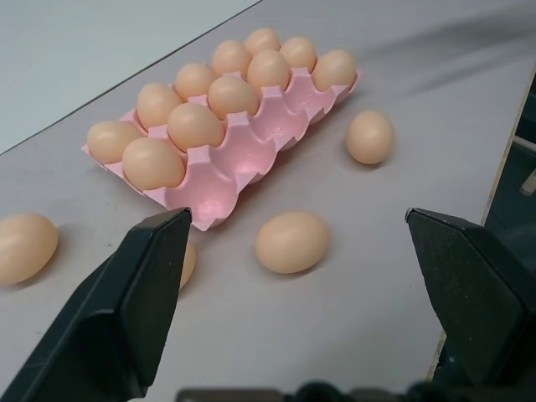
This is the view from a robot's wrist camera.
> will need to grip the egg seen at (x=293, y=240), how wide is it
Reply in plain English.
roughly 46 millimetres
